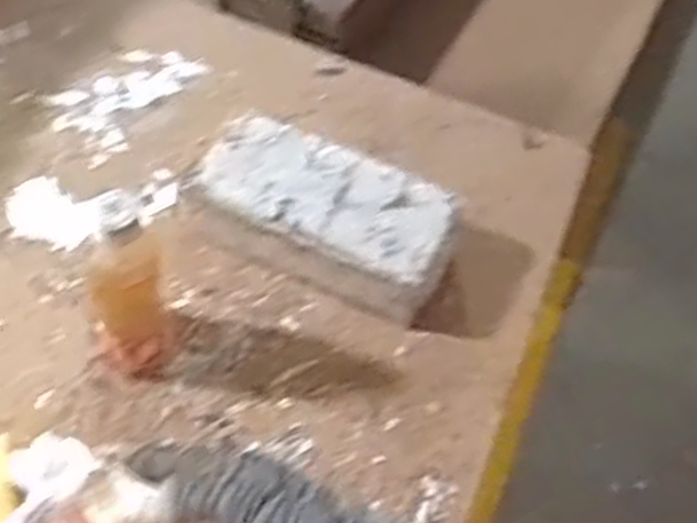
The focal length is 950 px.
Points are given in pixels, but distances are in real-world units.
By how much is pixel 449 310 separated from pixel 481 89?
6.142 feet

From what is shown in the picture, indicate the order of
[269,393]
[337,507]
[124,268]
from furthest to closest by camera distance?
[269,393] → [124,268] → [337,507]

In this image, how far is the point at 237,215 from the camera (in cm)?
73.0

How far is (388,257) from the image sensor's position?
2.387ft

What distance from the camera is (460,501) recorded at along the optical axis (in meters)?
0.699

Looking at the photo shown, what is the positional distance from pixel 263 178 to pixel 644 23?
6.186 ft

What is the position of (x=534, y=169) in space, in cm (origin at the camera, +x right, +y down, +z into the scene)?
(17.0, -8.5, 88.9)

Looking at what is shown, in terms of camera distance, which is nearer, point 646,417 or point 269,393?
point 269,393

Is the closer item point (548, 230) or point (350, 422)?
point (350, 422)

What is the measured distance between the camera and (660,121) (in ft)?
7.810

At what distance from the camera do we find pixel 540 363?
6.070ft

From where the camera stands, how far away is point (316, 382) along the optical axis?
725 millimetres

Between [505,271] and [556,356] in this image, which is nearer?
[505,271]

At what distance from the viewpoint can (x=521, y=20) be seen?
2.481m

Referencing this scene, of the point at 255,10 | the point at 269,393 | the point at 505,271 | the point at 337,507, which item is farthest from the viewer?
the point at 255,10

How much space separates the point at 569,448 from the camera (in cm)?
182.8

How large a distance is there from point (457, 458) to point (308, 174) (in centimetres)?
24.7

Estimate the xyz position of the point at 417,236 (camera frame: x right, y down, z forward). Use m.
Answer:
(0.053, -0.019, 0.737)

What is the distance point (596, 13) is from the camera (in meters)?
2.409

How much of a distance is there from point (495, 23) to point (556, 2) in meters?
0.163

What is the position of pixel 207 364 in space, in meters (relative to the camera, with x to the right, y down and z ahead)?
(-0.110, 0.080, 0.736)

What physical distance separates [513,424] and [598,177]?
2.458 feet

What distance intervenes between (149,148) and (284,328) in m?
0.215
